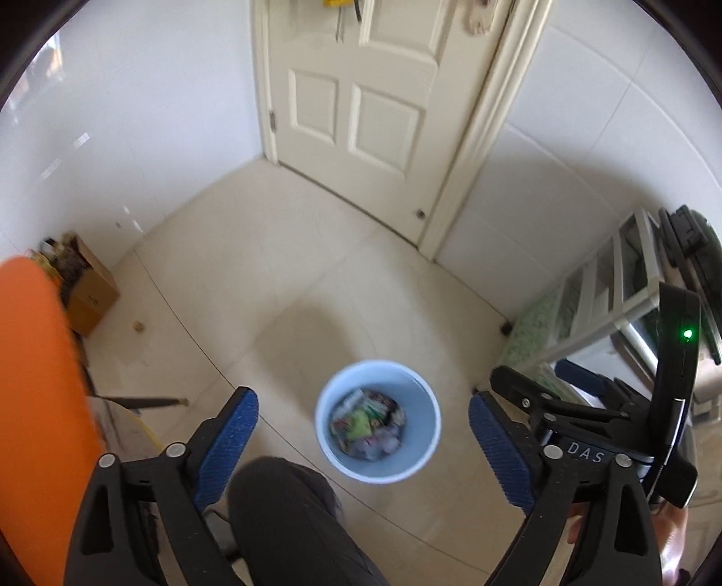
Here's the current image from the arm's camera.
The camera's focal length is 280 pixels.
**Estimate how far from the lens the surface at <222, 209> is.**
about 109.7cm

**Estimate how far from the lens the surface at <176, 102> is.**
about 66.9cm

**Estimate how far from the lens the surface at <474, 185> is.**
about 74.1cm

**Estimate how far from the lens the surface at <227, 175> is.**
about 118.0cm

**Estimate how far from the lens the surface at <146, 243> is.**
about 98.4cm

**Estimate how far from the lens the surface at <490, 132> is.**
about 57.9cm

